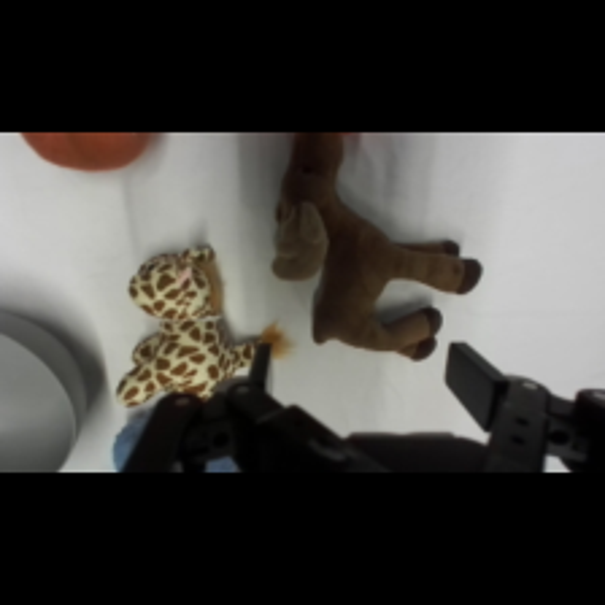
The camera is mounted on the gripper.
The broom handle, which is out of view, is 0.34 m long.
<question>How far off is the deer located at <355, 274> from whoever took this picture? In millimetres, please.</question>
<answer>It's about 257mm away.</answer>
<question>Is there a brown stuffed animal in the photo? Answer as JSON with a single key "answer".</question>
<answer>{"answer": "yes"}</answer>
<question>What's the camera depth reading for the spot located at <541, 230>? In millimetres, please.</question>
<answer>That's 311mm.</answer>
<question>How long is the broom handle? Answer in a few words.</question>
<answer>0.34 m long</answer>
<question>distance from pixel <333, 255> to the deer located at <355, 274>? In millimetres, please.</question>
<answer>approx 23mm</answer>
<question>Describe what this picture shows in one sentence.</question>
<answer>A black gripper reaches over a white surface with a patchy plush toy, a brown plush animal, and a few partly visible objects around the edges.</answer>
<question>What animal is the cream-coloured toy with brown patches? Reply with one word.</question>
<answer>Giraffe</answer>
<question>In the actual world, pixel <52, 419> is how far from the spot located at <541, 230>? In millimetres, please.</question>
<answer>Roughly 507mm in a straight line.</answer>
